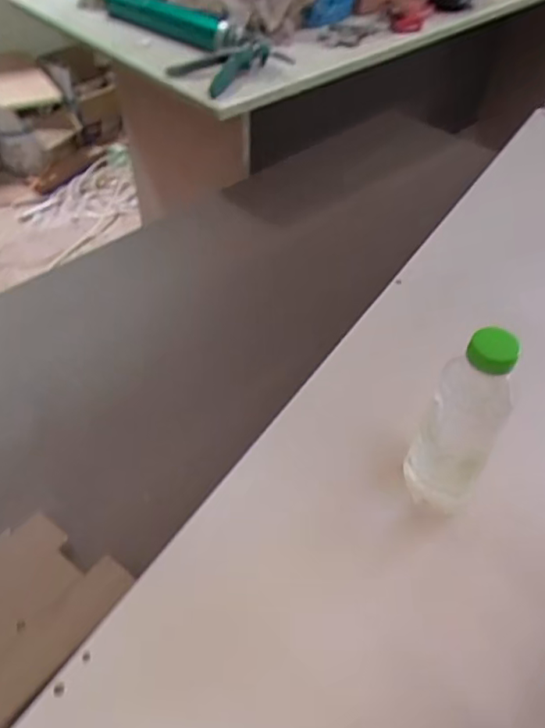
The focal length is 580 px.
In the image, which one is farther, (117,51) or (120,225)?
(120,225)

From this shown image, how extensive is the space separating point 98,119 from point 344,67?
1394mm

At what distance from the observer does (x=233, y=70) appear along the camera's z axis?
105.0cm

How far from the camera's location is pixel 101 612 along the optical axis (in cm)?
55.2

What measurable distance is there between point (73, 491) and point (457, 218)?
767mm

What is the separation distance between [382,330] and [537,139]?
635 mm

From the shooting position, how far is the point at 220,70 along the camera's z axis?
1049mm

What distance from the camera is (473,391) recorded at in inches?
20.15

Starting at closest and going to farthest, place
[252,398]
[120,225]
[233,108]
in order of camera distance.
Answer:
[252,398] → [233,108] → [120,225]

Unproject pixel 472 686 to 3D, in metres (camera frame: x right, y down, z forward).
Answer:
(0.184, 0.297, 0.531)

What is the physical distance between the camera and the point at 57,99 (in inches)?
80.18

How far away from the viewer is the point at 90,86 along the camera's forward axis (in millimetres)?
2132

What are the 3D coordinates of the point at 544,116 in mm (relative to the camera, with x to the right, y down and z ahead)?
(569, -516, 1256)

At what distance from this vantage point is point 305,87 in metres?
1.05

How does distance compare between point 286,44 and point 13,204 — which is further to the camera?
point 13,204

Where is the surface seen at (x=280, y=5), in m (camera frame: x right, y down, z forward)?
(0.015, -0.684, 1.144)

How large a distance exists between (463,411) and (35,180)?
1.95 meters

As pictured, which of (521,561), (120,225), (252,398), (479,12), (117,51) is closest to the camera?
(521,561)

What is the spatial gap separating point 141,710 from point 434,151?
1066 mm

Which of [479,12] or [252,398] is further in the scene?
[479,12]

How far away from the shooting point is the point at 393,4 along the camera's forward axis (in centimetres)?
128.3

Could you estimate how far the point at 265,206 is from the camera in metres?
0.99

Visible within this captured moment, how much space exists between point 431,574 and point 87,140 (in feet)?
6.66
